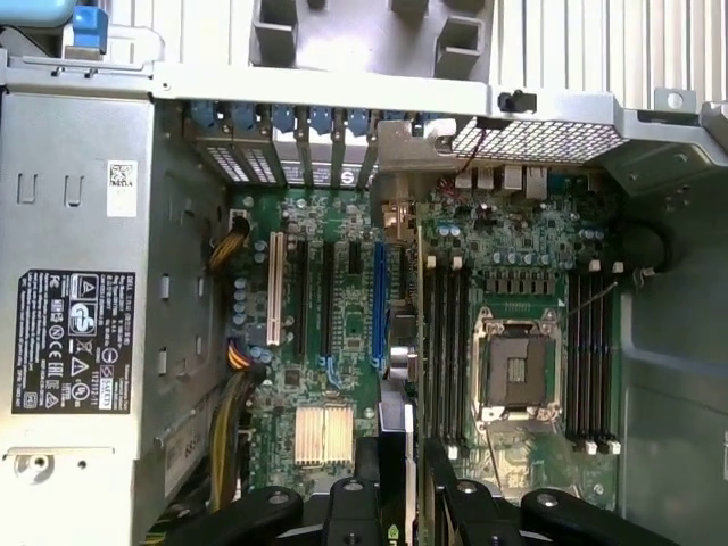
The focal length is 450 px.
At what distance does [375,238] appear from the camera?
1.188ft

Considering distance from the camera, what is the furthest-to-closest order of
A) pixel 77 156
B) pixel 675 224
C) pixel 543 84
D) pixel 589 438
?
pixel 543 84, pixel 589 438, pixel 675 224, pixel 77 156

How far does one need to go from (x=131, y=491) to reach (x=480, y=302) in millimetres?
272

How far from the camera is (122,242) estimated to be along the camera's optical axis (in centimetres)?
20.2

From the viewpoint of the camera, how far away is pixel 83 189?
20.1cm

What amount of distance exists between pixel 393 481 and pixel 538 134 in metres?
0.222

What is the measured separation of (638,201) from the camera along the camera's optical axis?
36.0 centimetres

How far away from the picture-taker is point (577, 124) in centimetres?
23.8

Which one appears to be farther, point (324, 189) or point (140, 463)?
point (324, 189)

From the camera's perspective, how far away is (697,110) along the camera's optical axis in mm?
242

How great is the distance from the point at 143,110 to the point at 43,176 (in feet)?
0.175

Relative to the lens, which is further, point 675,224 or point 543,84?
point 543,84

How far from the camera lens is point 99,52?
0.680 ft

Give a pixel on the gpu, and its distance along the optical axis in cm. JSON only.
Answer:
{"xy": [398, 427], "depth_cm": 13.2}

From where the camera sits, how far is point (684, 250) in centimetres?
31.5

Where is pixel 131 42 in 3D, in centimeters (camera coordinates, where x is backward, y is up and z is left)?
(-23.5, 12.5, 12.3)

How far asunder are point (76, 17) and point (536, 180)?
0.304 meters

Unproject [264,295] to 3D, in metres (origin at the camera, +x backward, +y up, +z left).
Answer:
(-0.352, -0.013, 0.078)
